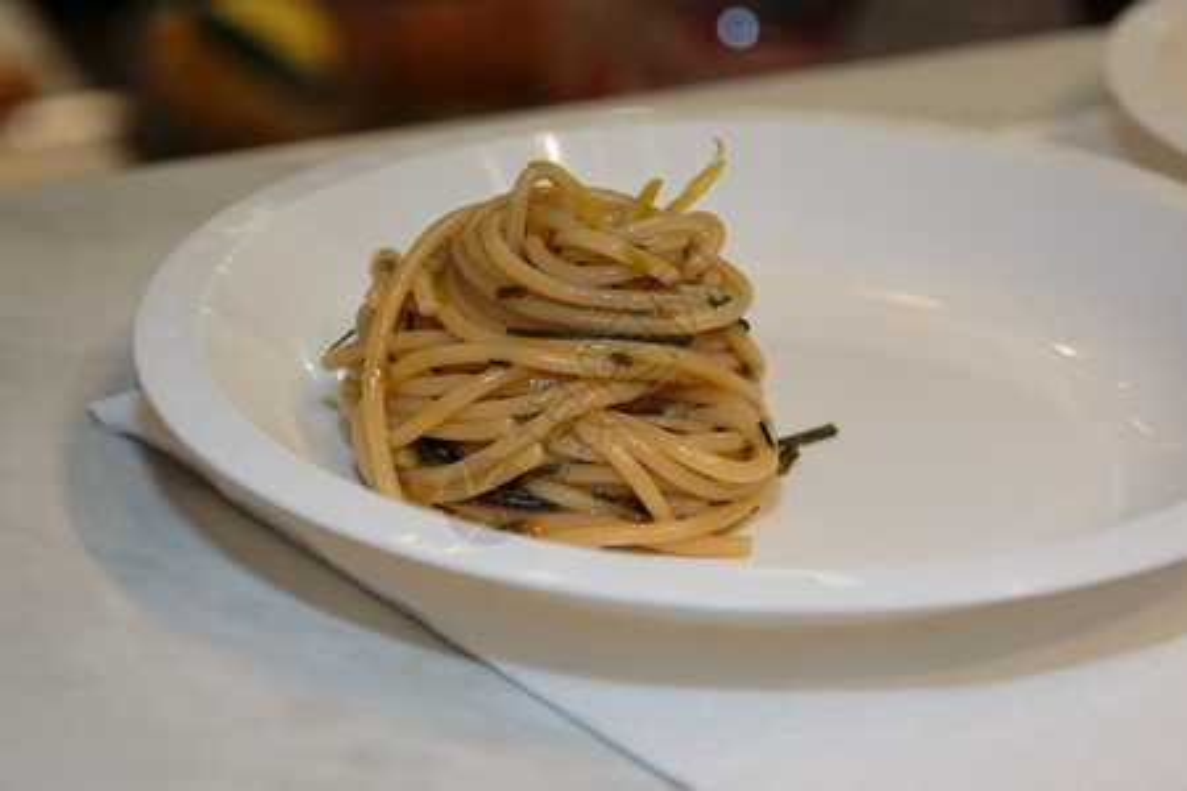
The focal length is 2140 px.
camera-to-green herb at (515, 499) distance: 17 inches
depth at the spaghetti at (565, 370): 17 inches
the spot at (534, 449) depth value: 17 inches
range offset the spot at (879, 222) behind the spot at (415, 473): 4 inches
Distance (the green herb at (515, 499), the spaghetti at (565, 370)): 1 inch
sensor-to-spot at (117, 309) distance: 21 inches
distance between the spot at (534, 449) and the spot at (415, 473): 1 inch
